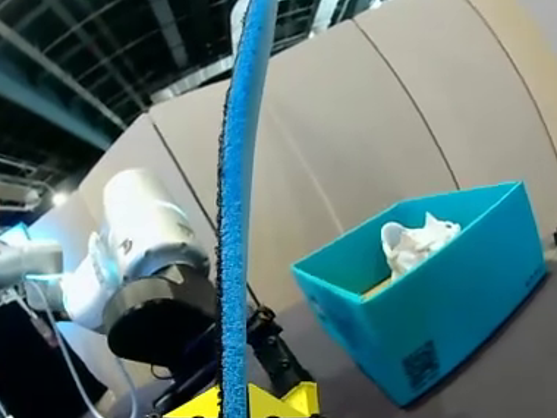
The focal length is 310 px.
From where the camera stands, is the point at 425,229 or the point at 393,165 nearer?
the point at 425,229

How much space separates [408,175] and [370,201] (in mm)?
293

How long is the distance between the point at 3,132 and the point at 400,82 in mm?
6554

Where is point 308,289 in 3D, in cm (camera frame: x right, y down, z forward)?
(5.4, 13.9, 52.5)

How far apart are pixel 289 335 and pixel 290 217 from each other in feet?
3.724

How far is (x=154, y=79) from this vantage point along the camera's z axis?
5991 millimetres

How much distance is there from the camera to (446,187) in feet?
5.620

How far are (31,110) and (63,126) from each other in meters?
0.892

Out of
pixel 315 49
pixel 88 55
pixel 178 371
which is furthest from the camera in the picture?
pixel 88 55

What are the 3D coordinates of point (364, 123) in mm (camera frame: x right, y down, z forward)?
(518, -524, 1771)

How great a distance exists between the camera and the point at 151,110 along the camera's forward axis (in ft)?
5.167

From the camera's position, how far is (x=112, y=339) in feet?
0.572

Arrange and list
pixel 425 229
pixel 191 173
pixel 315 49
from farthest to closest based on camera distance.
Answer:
pixel 315 49, pixel 191 173, pixel 425 229

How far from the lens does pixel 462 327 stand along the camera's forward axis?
28.4cm

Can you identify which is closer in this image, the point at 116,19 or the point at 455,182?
the point at 455,182

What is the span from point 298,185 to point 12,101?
5150mm

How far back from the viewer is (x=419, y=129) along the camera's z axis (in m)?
1.714

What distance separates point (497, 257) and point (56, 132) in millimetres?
6944

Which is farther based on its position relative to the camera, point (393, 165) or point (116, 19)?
point (116, 19)

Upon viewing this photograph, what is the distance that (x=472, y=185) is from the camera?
166.2 centimetres

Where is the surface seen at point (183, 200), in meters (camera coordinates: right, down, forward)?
(-0.501, -0.056, 1.602)

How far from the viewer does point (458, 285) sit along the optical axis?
0.286m

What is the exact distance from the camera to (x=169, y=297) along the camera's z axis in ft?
0.625
